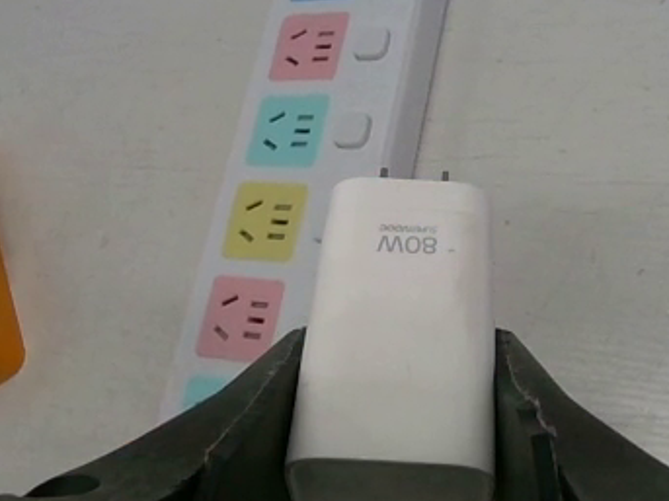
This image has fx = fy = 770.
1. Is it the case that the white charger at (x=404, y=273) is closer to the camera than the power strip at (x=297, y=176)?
yep
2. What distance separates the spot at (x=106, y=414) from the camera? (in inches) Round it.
14
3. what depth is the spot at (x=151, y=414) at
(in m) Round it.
0.35
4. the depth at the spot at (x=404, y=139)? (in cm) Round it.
32
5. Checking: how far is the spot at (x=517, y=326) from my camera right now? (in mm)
292
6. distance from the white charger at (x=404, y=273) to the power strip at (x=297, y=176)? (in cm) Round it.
20
